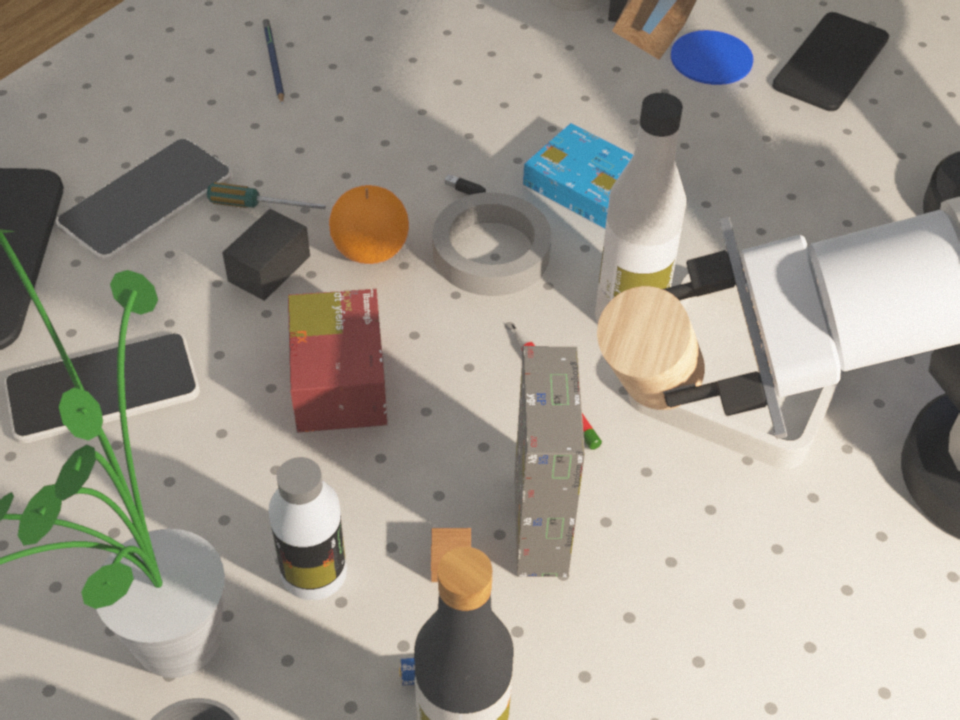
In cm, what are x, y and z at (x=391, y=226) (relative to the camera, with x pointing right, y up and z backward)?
(-7.6, 11.5, -114.0)

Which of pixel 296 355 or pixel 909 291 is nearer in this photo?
pixel 909 291

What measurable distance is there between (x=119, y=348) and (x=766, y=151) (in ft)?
2.446

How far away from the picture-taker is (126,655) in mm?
937

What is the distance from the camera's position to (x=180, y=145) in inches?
49.80

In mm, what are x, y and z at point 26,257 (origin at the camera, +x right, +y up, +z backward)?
(-399, 90, -1166)

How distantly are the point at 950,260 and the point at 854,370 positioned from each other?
17.96 inches

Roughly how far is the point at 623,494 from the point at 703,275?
342mm

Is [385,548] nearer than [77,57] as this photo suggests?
Yes

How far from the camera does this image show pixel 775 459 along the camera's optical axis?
41.01 inches

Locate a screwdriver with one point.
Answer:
(247, 197)

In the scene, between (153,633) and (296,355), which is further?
(296,355)

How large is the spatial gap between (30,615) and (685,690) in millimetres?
470

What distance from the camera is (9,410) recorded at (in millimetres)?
1063

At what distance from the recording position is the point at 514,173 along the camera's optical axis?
126.0 cm

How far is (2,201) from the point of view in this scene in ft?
3.971

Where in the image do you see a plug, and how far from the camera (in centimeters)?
[464, 185], 123.3 centimeters

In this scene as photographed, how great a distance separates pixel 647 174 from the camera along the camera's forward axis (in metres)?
1.003

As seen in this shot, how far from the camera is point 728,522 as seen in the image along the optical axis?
1016mm
